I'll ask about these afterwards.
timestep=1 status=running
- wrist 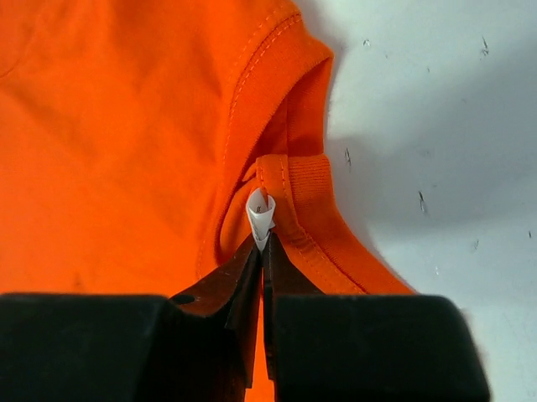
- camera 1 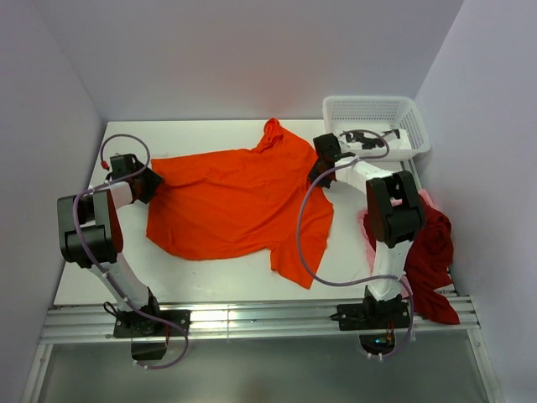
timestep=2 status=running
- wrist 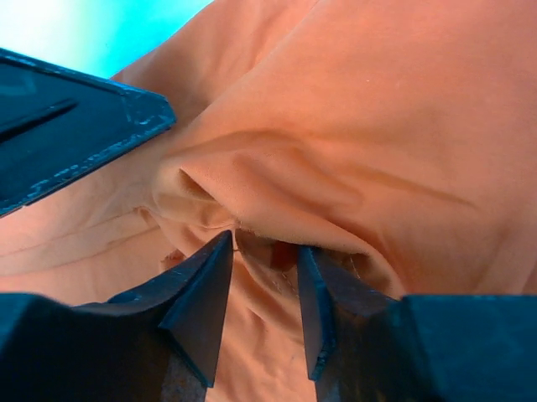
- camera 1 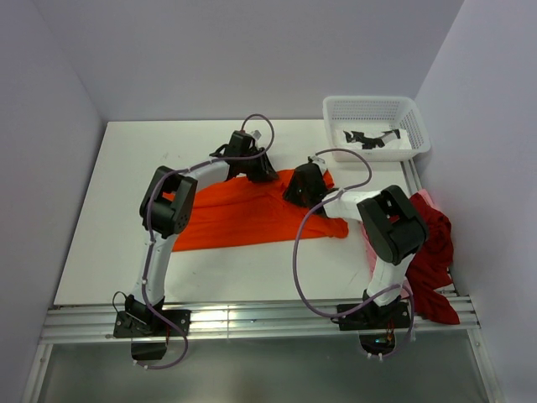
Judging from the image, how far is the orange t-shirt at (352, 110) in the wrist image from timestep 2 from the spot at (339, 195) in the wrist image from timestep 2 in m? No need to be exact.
0.03 metres
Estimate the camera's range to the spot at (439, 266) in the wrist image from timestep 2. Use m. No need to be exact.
0.13 metres
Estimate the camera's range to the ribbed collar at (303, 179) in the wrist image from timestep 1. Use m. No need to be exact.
0.13 metres
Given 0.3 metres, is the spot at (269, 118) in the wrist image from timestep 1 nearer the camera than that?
yes
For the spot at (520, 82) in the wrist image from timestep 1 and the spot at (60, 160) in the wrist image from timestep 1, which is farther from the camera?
the spot at (60, 160) in the wrist image from timestep 1
